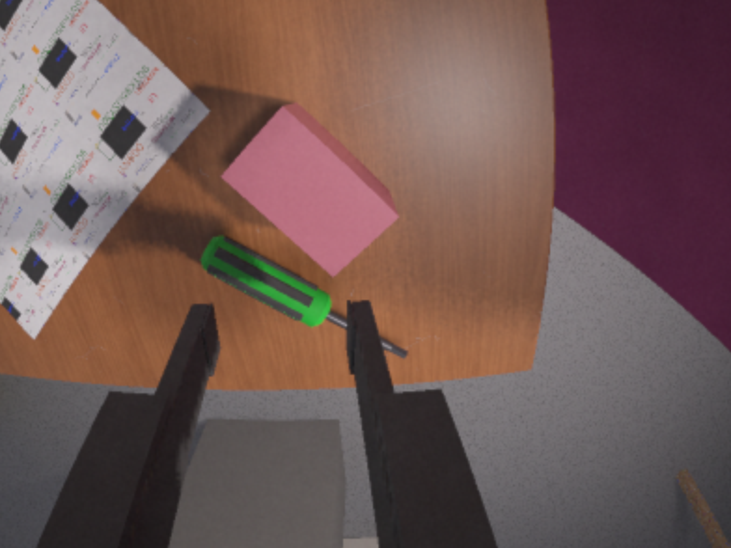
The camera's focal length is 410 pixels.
Prompt: The screwdriver at pixel (275, 286) — depth?
Response: Approx. 18.5 centimetres

Prompt: What depth does the camera see the block at pixel (312, 189) at?
Response: Approx. 14.5 centimetres

Prompt: Please determine how far apart the screwdriver at pixel (275, 286) and the block at pixel (312, 189) are.
Response: Approx. 5.8 centimetres

Prompt: Range to the surface at (372, 293)?
Response: Approx. 21.0 centimetres

Prompt: What's the distance between the surface at (687, 151) and the surface at (372, 293)?
Response: Approx. 29.0 centimetres

Prompt: which one closer to camera, the surface at (69, 409) or the surface at (23, 123)?
Response: The surface at (23, 123)

